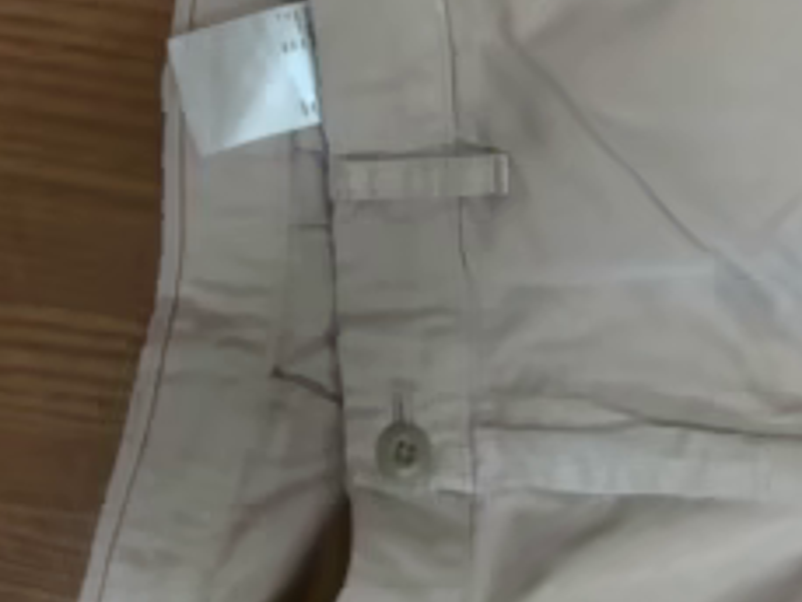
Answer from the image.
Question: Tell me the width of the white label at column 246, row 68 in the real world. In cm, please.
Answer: 4.3 centimeters

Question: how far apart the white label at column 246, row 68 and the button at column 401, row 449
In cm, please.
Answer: 13.0 centimeters

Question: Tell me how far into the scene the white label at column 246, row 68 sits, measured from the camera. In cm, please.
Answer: 35.0 centimeters

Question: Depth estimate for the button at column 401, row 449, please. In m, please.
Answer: 0.368 meters

